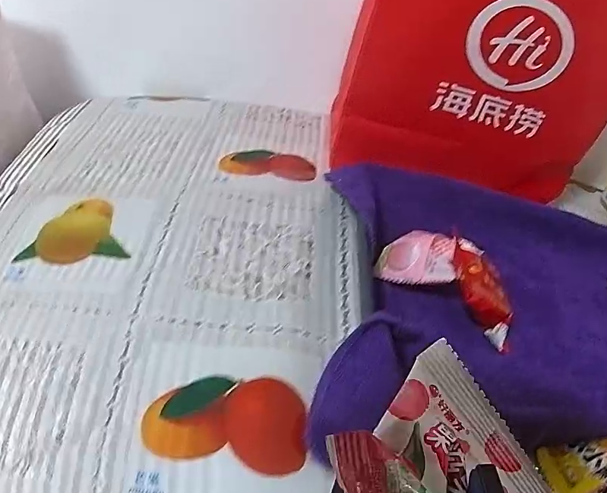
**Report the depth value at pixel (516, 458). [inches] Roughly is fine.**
4 inches

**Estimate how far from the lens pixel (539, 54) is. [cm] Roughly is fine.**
31 centimetres

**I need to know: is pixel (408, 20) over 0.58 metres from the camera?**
no

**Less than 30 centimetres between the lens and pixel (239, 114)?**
no

